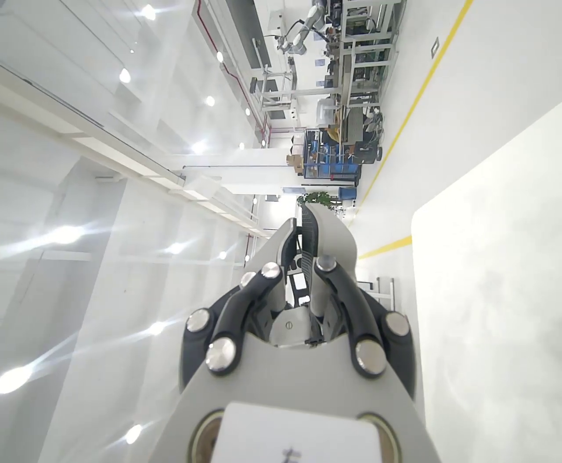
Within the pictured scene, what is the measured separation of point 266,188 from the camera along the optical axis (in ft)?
20.759

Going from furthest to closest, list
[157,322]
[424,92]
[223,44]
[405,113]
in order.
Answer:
[223,44]
[157,322]
[405,113]
[424,92]

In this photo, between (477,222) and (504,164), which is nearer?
(504,164)

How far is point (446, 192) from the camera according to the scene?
453 mm

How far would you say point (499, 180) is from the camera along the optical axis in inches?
12.26

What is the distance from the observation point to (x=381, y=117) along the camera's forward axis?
3603 mm

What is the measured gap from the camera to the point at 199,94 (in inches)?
218.69

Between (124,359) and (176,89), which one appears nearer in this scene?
(124,359)

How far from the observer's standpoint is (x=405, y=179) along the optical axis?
2.434 metres

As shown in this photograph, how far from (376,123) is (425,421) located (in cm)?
415.8

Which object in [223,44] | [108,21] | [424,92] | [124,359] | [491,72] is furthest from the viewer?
[223,44]

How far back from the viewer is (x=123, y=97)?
3.967 metres

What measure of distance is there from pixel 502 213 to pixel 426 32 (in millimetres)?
2754

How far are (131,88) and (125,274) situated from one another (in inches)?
149.60

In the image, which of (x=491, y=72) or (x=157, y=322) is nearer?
(x=491, y=72)

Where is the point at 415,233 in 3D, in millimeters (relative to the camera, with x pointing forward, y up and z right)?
(579, -52, 350)

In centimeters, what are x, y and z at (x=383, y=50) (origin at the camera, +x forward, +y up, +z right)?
(315.5, 268.9, 138.9)

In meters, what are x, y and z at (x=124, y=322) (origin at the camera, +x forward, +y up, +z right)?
(3.859, -2.100, -3.429)

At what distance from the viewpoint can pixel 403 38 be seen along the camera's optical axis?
266.2 cm

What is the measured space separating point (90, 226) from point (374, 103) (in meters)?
6.035

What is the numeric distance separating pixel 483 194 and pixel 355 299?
16.15 inches

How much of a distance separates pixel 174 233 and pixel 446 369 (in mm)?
6046

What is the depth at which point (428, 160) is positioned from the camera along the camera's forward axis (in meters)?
1.890
